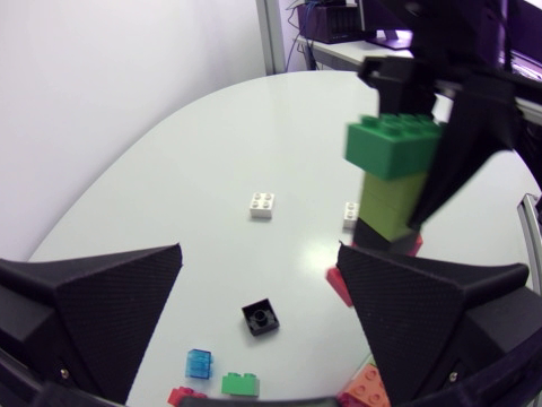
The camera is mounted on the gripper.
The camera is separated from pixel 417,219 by 119 millimeters.
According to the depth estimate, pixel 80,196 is 483 millimeters from the camera.
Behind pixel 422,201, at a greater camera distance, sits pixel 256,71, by 966 millimeters.
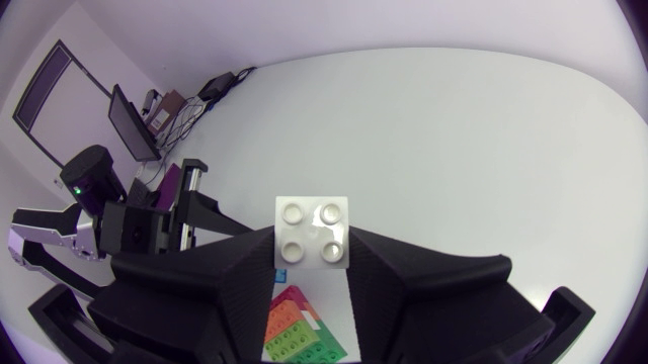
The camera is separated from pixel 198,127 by 886 millimeters.
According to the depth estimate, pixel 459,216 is 247 millimeters from the camera.
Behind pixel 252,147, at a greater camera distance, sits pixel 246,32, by 185 millimeters.
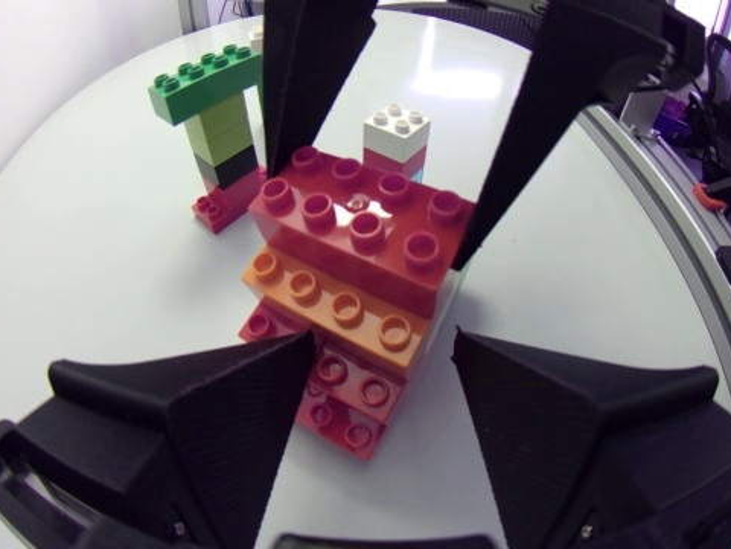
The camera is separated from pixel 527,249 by 214 millimeters.
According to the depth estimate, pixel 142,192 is 247 millimeters from the camera.
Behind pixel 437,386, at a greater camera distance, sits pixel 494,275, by 39 millimeters.
